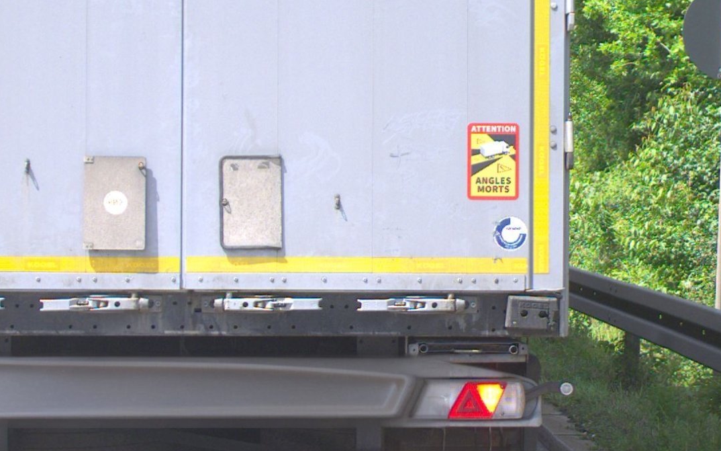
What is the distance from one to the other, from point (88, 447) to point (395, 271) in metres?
1.61

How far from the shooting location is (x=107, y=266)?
7.42 m

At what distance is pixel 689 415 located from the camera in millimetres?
13126

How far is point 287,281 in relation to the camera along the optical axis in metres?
7.43

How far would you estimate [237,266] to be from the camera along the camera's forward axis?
744cm

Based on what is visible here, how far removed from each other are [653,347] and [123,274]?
7951mm

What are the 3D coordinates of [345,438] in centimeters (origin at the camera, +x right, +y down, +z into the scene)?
(-6, 76, 829)

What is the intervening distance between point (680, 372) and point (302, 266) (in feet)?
26.0

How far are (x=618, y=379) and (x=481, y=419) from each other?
25.8ft

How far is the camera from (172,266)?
24.4 feet

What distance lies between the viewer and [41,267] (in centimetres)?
742

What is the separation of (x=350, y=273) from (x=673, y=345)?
20.3ft

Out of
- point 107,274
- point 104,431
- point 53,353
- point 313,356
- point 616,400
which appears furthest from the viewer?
point 616,400

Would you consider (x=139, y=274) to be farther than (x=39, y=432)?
No

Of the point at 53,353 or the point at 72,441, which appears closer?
the point at 72,441

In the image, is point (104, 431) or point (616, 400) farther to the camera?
point (616, 400)

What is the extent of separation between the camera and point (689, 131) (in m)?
24.4

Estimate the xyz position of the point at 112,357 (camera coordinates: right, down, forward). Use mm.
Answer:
(-1182, 623, 10953)

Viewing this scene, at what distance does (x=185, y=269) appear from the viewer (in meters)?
7.46

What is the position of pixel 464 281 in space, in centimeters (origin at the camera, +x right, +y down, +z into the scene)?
(34, 18, 745)

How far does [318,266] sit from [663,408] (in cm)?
662

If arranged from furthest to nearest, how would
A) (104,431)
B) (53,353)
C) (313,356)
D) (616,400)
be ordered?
(616,400) > (313,356) > (53,353) > (104,431)

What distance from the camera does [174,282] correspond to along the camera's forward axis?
292 inches
